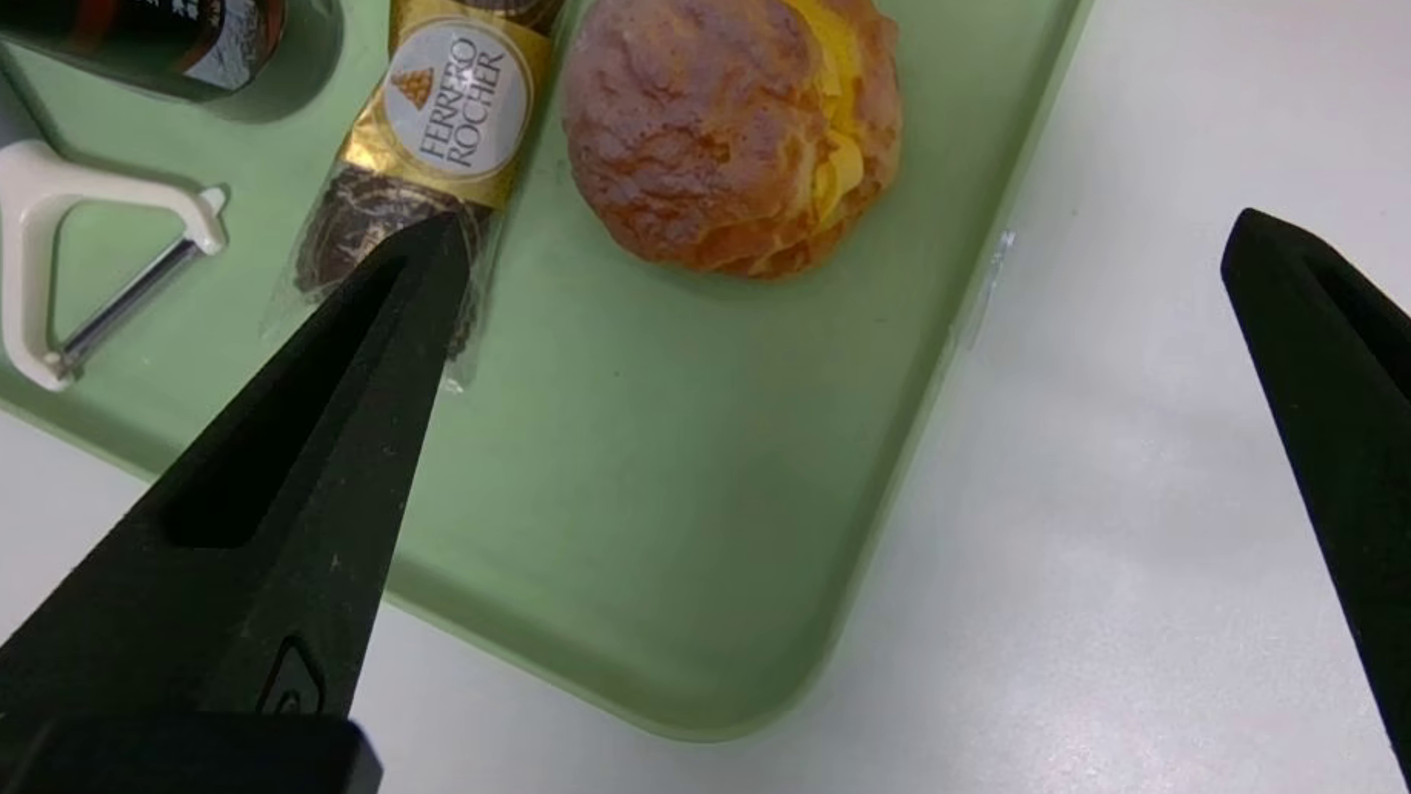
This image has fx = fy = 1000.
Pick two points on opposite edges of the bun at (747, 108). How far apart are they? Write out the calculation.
True size ≈ 7.3 cm
Edge pixels: (559, 108), (900, 108)
Apparent size = 900 - 559 = 341 px
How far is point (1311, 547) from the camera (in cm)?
22.6
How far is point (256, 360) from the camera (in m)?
0.27
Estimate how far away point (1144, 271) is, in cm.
23.6
